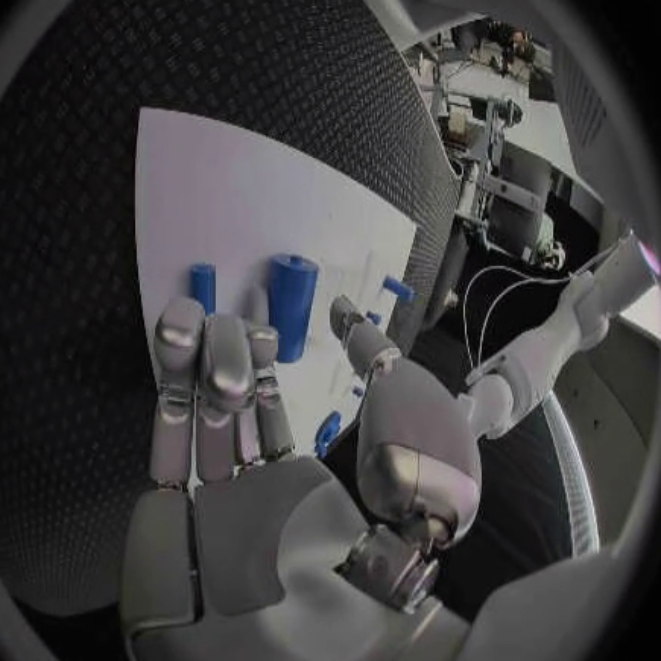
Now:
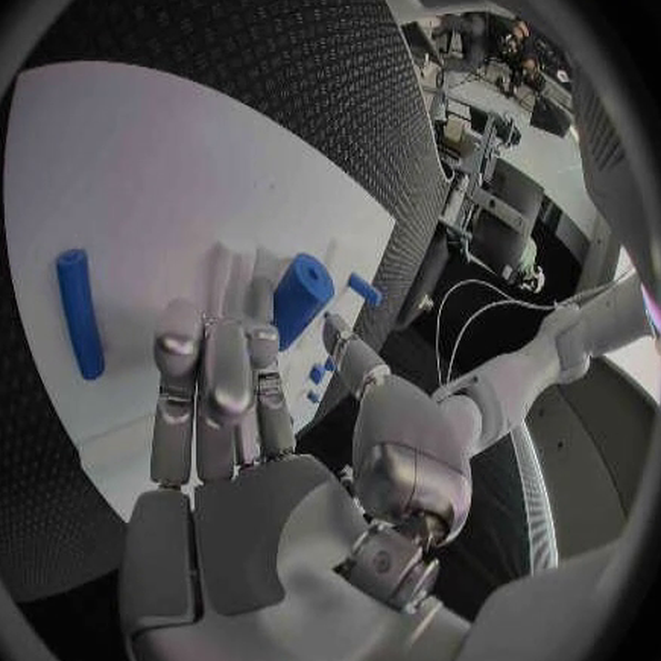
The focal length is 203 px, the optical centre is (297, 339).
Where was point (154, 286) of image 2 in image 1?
[246, 294]
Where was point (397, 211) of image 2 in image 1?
[416, 215]
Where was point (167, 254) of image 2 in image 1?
[257, 269]
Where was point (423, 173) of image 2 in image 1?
[434, 174]
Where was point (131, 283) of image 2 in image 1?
[230, 292]
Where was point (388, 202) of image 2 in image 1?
[406, 208]
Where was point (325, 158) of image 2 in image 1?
[359, 184]
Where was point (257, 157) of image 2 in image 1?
[315, 191]
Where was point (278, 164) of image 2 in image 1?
[329, 195]
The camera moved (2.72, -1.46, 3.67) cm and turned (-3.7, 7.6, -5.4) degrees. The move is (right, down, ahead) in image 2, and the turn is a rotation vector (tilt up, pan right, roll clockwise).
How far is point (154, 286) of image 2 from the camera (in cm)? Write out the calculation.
In image 1: (246, 294)
Lens distortion: too large to triangulate
Depth ≈ 9.2 cm
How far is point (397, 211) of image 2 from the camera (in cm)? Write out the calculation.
In image 1: (416, 215)
Lens distortion: too large to triangulate
Depth ≈ 27.1 cm
